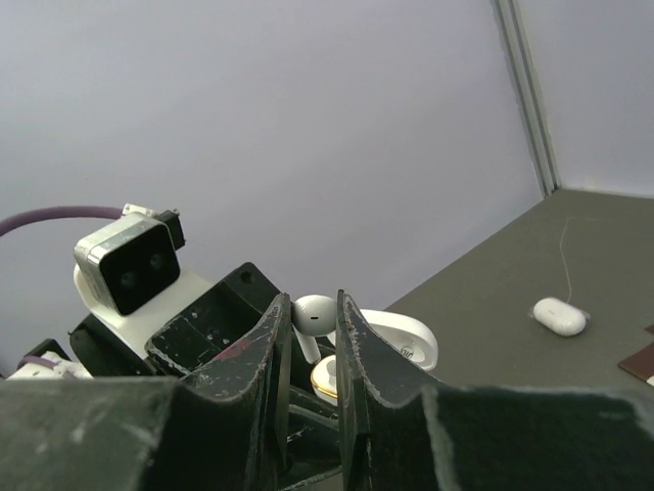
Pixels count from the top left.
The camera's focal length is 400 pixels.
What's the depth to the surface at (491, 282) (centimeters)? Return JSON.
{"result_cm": 65.1}
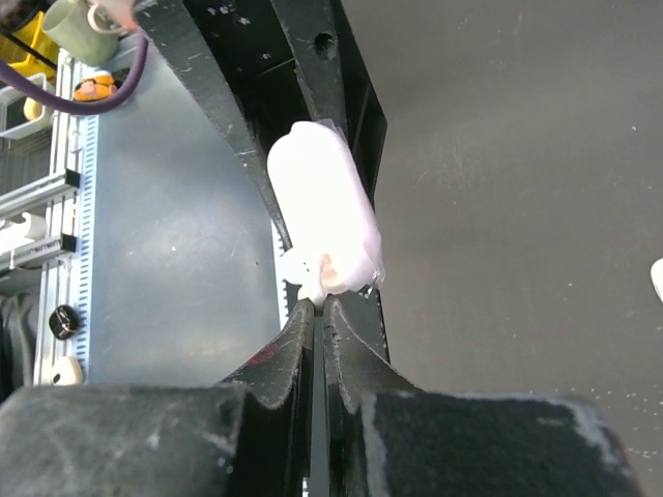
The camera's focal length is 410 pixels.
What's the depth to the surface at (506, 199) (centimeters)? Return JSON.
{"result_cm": 43.5}
